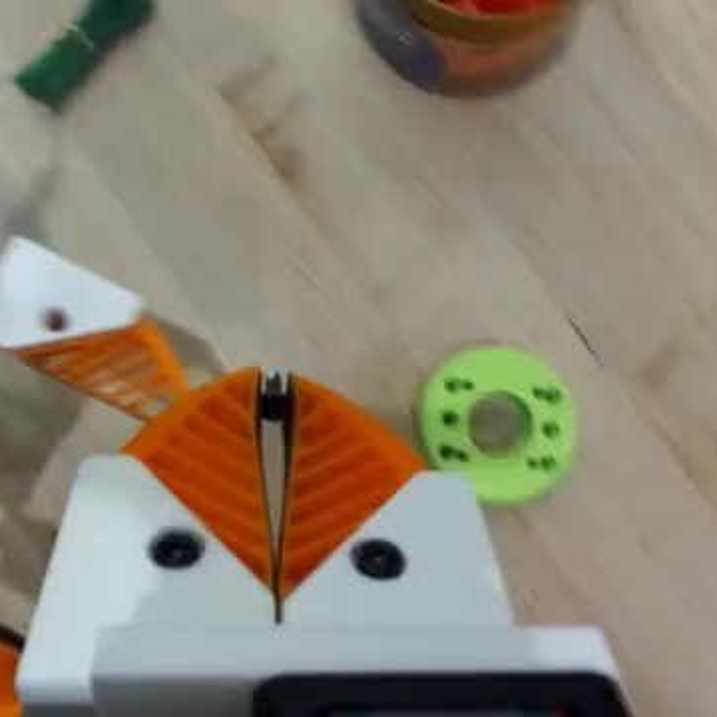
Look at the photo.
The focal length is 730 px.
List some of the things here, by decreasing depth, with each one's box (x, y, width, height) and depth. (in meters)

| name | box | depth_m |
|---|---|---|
| green wire bundle | [14, 0, 139, 112] | 0.437 |
| lime green ring | [420, 347, 160, 157] | 0.422 |

